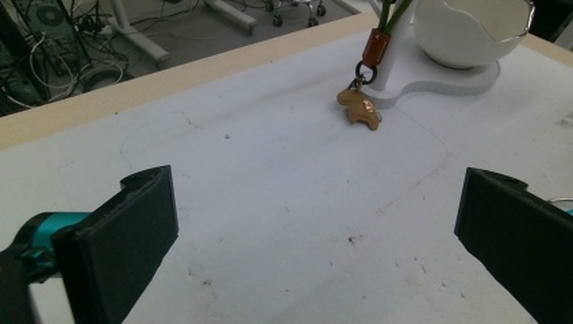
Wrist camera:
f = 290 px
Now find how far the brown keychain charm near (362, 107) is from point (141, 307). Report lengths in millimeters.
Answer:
~275 millimeters
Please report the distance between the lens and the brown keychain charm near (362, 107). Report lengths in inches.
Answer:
~12.9 inches
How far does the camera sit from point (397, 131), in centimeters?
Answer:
~32.3 centimeters
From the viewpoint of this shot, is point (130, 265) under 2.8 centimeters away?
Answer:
No
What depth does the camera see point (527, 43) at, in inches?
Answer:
~20.4 inches
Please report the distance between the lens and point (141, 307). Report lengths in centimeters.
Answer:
~19.4 centimeters
